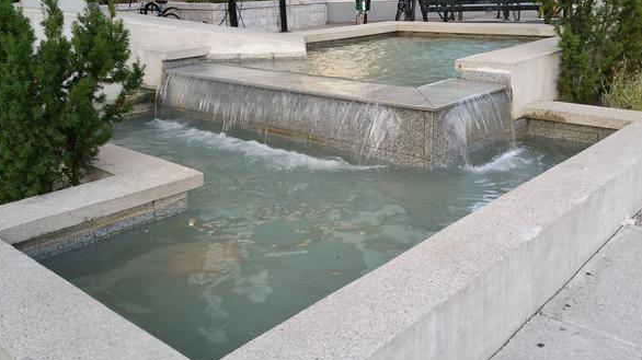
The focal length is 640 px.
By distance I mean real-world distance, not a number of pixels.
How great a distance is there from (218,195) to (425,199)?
178 centimetres

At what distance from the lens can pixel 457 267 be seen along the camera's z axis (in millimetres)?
3034

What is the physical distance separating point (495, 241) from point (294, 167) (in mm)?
3262

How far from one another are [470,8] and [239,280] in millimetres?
12939

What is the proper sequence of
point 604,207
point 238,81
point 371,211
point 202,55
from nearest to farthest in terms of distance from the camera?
1. point 604,207
2. point 371,211
3. point 238,81
4. point 202,55

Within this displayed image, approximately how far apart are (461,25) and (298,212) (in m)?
8.91

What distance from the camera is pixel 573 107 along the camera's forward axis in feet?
23.2

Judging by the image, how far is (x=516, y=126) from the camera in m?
7.23

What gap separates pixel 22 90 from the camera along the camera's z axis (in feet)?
14.1

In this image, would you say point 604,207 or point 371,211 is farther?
point 371,211

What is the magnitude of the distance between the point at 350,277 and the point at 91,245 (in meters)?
1.79

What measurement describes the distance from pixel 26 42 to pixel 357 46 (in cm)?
842

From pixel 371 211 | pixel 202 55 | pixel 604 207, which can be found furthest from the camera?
pixel 202 55

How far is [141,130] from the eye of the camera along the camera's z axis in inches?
323

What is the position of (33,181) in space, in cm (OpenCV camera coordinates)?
(-198, 1, 449)

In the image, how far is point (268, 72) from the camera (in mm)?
8729

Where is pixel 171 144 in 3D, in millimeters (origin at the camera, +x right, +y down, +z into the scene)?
(-1712, -402, 7422)

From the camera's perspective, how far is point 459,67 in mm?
7653

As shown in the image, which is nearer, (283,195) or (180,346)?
(180,346)

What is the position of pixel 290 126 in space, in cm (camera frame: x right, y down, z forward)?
(-35, -62, 740)

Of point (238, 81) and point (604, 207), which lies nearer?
point (604, 207)

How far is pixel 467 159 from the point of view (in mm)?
6385

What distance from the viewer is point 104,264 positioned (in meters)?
4.34
